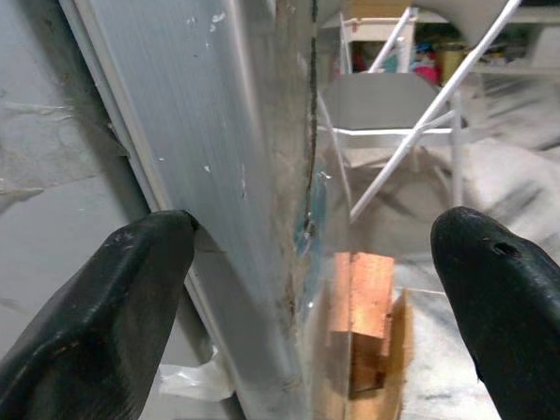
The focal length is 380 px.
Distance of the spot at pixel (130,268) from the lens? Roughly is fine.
Close to 7 cm.
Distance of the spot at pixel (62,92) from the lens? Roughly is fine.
Close to 9 cm.
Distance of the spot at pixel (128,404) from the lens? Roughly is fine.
Close to 7 cm.
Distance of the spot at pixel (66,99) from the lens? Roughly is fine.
Close to 9 cm.
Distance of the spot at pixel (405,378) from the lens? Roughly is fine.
Close to 85 cm.
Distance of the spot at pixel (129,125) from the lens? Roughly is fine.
Close to 10 cm.
